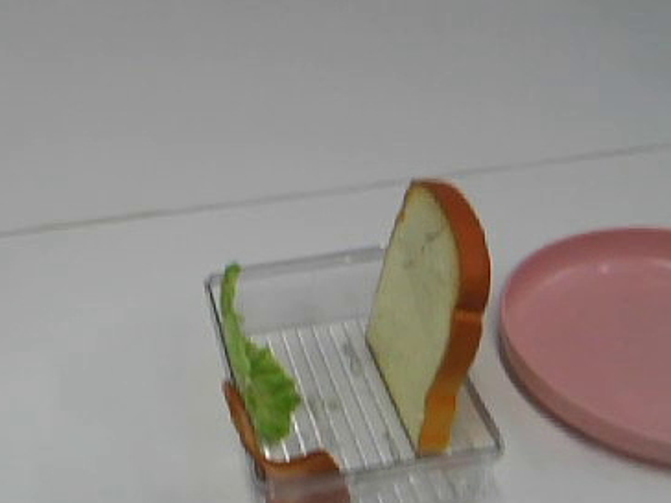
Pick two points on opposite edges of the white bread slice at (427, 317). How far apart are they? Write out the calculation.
Real size: about 14.5 cm
Edges: (402, 423), (458, 190)
Size in pixels = sqrt((458 - 402)^2 + (423 - 190)^2) = 240 px
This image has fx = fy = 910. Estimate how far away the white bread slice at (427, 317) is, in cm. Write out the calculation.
Depth = focal length * real size / size in pixels = 910 * 14.5 / 240 = 55.0 cm
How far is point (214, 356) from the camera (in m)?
0.621
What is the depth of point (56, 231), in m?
0.746
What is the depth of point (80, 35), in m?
1.045
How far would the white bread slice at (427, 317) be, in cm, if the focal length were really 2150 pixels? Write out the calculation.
Depth = focal length * real size / size in pixels = 2150 * 14.5 / 240 = 129.9 cm
